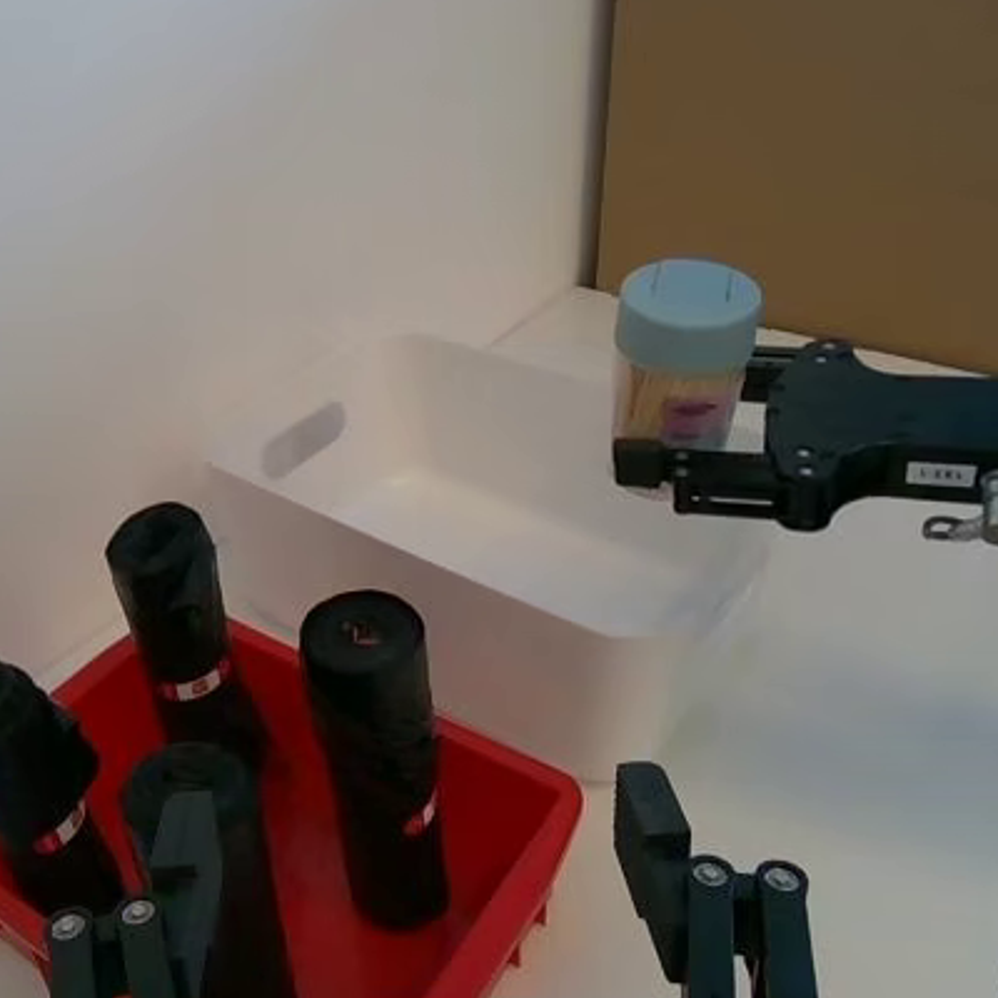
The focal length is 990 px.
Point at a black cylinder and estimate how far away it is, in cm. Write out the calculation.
Pixel: (363, 639)
Opposite edges: (331, 766), (438, 752)
Size in pixels = √((438 - 331)² + (766 - 752)²) = 108 px
Real size ≈ 4.2 cm
Distance from the camera = focal length × real size / size in pixels = 990 × 4.2 / 108 = 38.5 cm
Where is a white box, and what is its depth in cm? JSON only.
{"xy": [425, 470], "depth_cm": 71.1}
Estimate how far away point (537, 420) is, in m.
0.632
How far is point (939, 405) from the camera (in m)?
0.345
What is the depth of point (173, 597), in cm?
40.9
